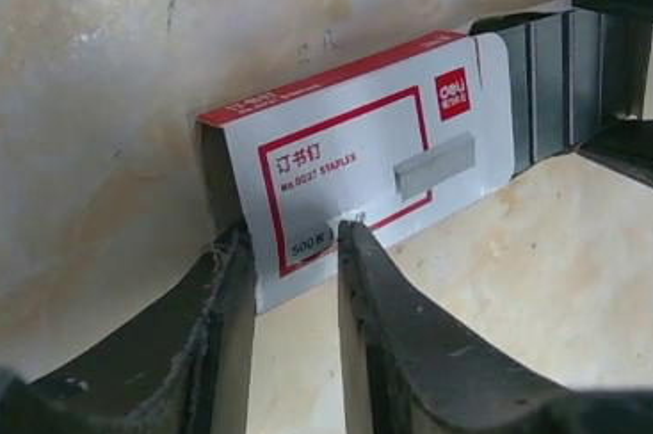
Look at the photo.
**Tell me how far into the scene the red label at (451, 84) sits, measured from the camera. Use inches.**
Estimated at 6.6 in.

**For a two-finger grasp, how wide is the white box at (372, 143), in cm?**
About 3.9 cm, judging by the image.

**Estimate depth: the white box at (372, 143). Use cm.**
15.6 cm.

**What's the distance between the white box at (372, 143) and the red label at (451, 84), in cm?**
About 2.5 cm, straight-line.

